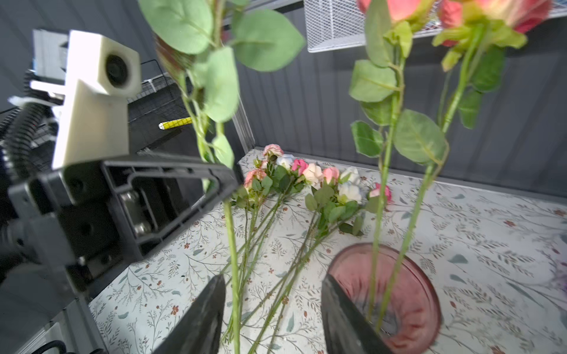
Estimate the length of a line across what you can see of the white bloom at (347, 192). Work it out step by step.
Actual span ≈ 5.3 cm
Edge pixels: (338, 192), (360, 192)
Span in the image = 360 − 338 = 22 px
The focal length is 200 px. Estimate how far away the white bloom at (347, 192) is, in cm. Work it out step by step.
Distance = focal length × actual span / span in the image = 200 × 5.3 / 22 = 48.2 cm
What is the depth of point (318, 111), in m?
0.67
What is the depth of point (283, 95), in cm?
70.8
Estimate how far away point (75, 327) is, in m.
0.48
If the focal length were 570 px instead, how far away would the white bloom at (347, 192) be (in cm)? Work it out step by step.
Distance = focal length × actual span / span in the image = 570 × 5.3 / 22 = 137.3 cm
